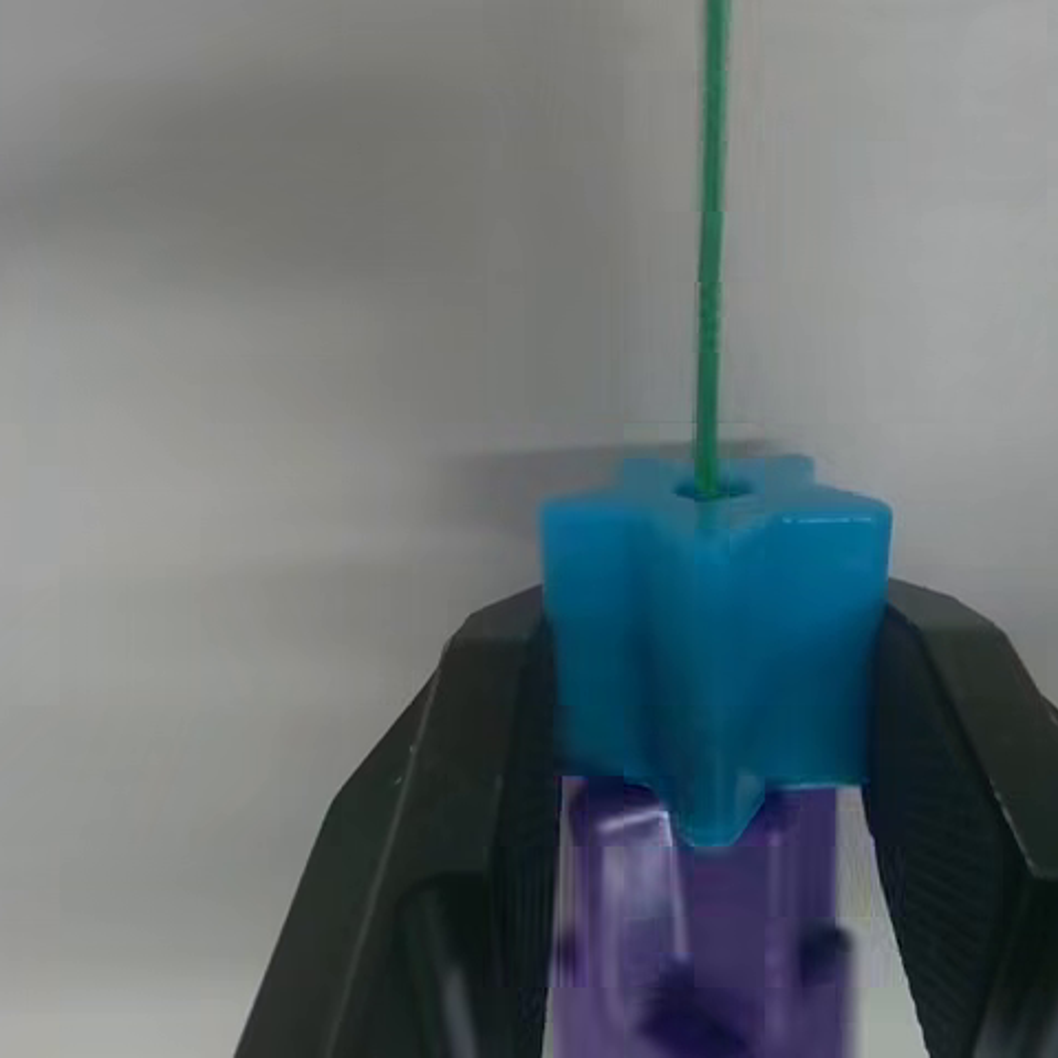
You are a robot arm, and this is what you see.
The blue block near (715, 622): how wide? Approximately 1.2 inches.
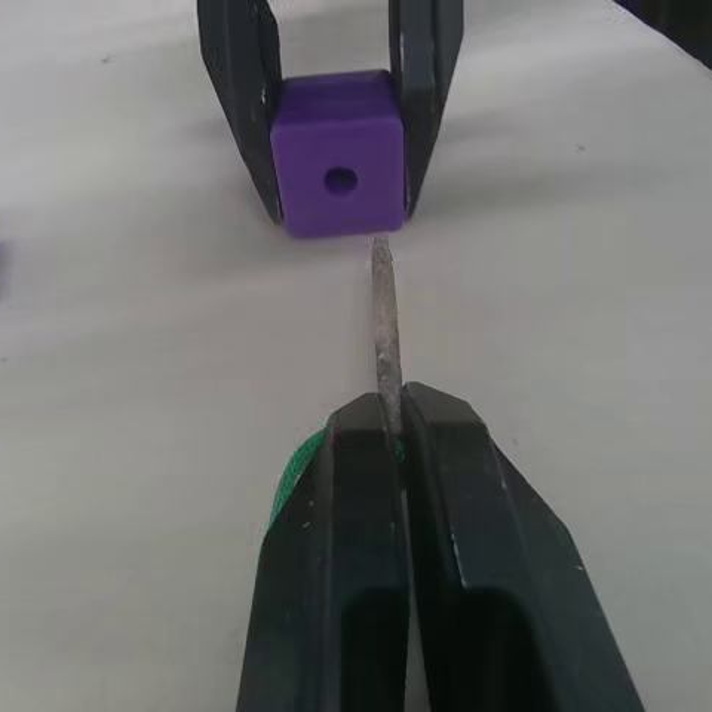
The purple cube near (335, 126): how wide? Approximately 1.1 inches.
